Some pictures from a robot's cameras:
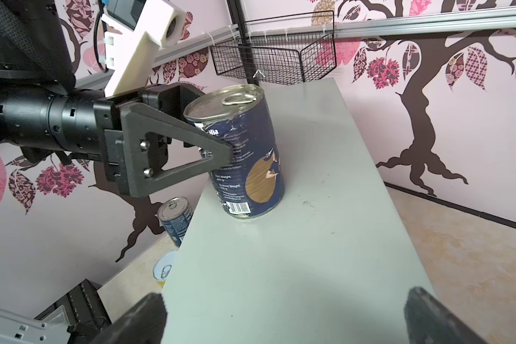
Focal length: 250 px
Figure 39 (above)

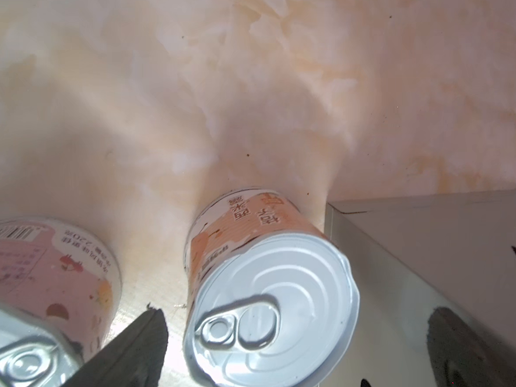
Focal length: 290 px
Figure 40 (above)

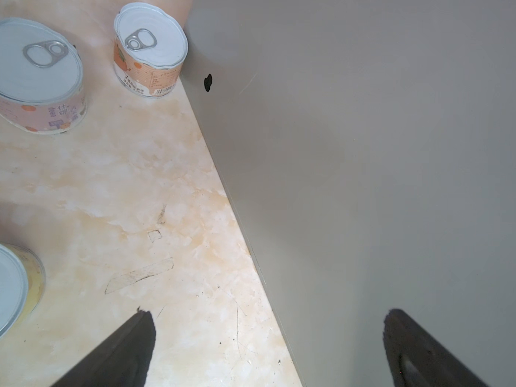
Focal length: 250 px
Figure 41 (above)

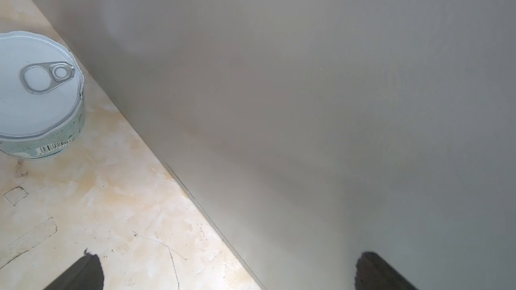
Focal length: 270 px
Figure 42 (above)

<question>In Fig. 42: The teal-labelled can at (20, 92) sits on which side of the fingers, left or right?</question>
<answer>Left.</answer>
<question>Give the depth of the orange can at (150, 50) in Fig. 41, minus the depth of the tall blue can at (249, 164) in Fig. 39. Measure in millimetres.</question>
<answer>42 mm.</answer>
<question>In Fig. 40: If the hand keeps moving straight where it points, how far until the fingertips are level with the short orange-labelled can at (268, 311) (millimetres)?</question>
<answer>Approximately 23 mm.</answer>
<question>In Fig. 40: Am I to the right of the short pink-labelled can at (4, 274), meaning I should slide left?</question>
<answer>Yes.</answer>
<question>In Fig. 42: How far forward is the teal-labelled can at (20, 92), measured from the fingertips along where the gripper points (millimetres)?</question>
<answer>Approximately 109 mm.</answer>
